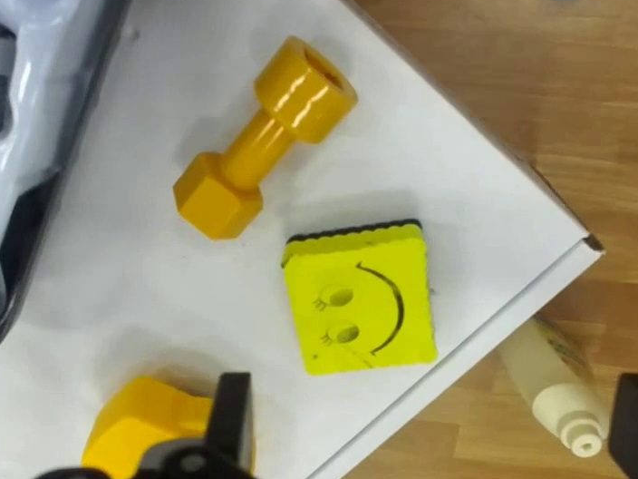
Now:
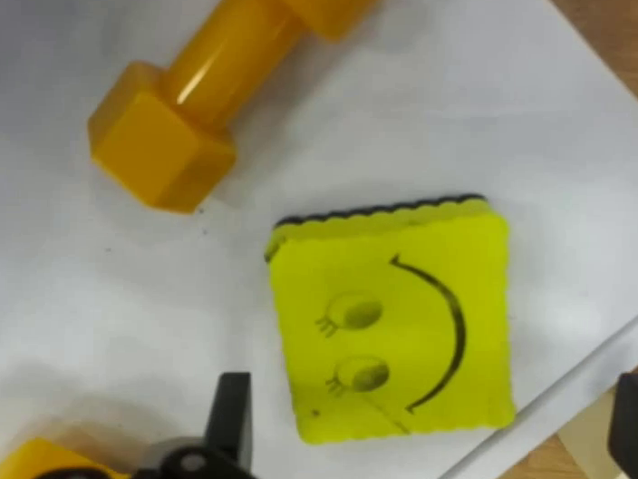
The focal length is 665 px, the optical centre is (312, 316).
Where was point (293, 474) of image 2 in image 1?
[302, 394]
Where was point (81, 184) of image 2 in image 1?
[166, 218]
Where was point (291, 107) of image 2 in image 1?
[295, 169]
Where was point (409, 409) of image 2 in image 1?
[372, 353]
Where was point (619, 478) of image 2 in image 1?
[542, 394]
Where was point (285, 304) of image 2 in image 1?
[294, 292]
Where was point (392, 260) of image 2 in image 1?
[357, 265]
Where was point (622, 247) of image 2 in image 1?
[508, 248]
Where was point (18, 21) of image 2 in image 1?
[127, 124]
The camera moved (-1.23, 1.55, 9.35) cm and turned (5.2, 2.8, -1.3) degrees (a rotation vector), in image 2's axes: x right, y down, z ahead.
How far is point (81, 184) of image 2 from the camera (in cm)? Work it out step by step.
Same point in image 1: (166, 218)
Lens distortion: small
Corrected for the turn = (166, 218) rotated by (-5.2, -2.8, 1.3) degrees = (135, 275)
Shift in y = 275 - 184 = 91 px
Pixels from centre = 275 - 316 = -41 px
Depth = (focal length * move down - pixels from centre * move ahead) / shift = (665 * 1.55 - (-41) * 9.35) / 91 = (1030.75 - (-383.35)) / 91 = 1414.1 / 91 = 15.5 cm
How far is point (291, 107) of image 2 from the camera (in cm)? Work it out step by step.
Same point in image 1: (295, 169)
Lens distortion: small
Corrected for the turn = (295, 169) rotated by (-5.2, -2.8, 1.3) degrees = (266, 230)
Shift in y = 230 - 107 = 123 px
Pixels from centre = 230 - 316 = -86 px
Depth = (focal length * move down - pixels from centre * move ahead) / shift = (665 * 1.55 - (-86) * 9.35) / 123 = (1030.75 - (-804.1)) / 123 = 1834.85 / 123 = 14.9 cm
